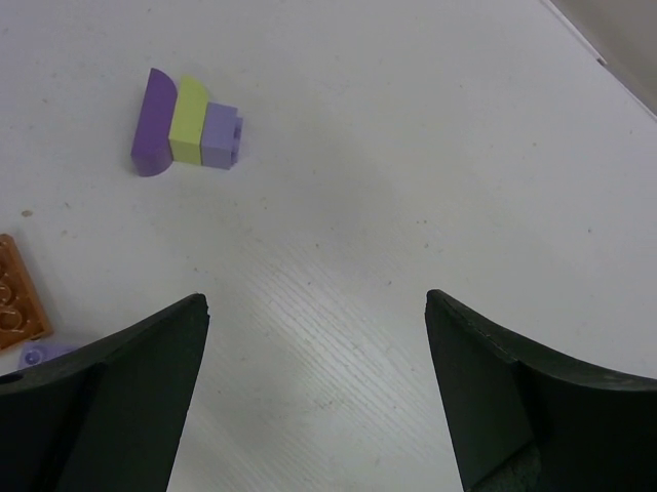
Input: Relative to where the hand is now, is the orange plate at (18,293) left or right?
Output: left
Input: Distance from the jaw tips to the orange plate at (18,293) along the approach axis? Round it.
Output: 2in
